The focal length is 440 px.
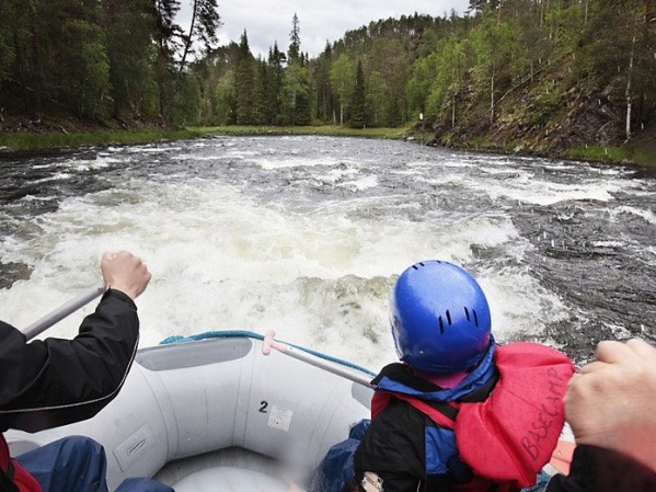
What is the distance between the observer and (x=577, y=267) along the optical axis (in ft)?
20.8

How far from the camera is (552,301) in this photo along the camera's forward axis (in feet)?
17.1

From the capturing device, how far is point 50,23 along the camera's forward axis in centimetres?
2441

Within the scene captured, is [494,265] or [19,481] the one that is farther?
[494,265]

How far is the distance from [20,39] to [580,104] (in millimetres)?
28348

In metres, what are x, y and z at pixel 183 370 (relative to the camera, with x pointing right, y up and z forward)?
(-0.93, -0.81, 2.98)

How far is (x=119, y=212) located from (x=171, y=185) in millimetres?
3510

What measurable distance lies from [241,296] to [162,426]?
2539 mm

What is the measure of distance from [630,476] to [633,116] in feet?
86.1

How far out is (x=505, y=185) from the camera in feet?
43.5

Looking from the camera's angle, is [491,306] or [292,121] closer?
[491,306]

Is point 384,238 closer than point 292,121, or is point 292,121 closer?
point 384,238

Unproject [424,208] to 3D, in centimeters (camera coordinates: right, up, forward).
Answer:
(223, 86, 1005)

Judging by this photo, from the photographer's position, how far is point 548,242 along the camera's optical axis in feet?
24.6

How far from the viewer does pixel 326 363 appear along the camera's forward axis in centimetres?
256

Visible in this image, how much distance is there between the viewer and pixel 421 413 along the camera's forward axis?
144 cm

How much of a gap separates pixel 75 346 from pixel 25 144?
23.7 metres

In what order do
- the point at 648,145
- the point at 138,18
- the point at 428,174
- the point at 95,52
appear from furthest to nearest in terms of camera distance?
the point at 138,18 → the point at 95,52 → the point at 648,145 → the point at 428,174

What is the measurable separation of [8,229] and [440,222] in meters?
7.80

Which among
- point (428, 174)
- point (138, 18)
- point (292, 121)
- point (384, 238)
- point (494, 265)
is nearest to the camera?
point (494, 265)

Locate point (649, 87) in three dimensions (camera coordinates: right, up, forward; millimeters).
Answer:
(15391, 7596, 20002)

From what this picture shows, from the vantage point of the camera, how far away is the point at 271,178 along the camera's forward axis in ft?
48.4

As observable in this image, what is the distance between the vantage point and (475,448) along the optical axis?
1.28 metres
